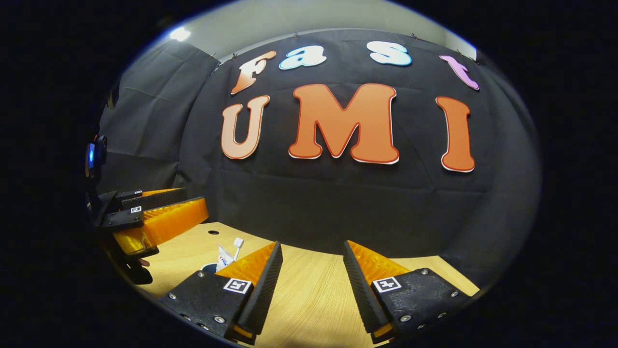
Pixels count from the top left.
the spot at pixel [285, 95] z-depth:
516 mm.
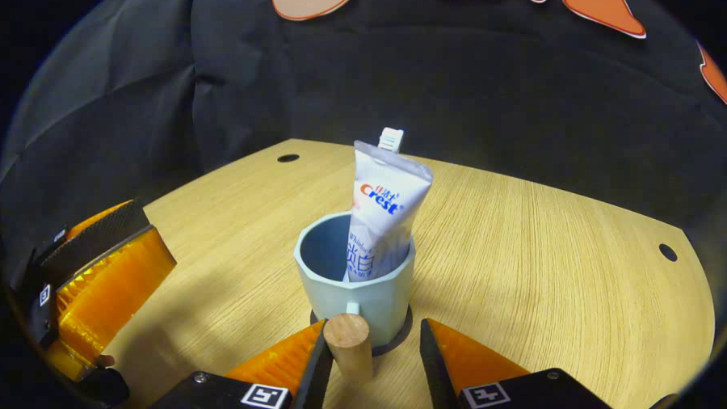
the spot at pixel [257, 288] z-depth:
253 mm.
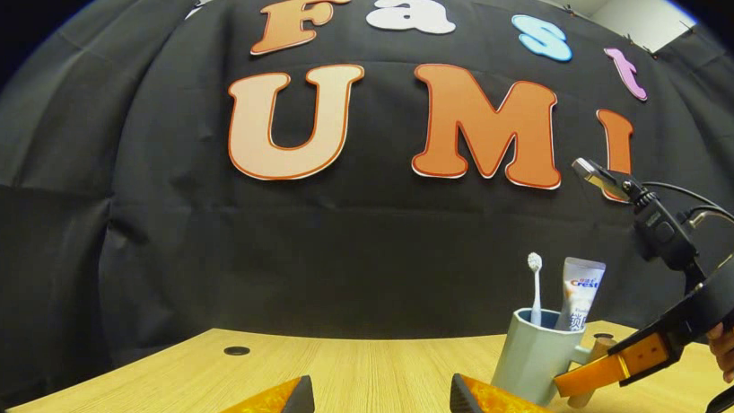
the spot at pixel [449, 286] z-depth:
582 mm.
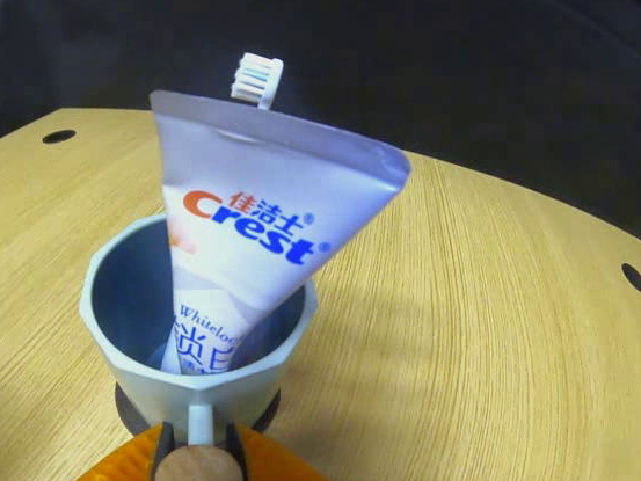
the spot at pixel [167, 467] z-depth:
76 mm.
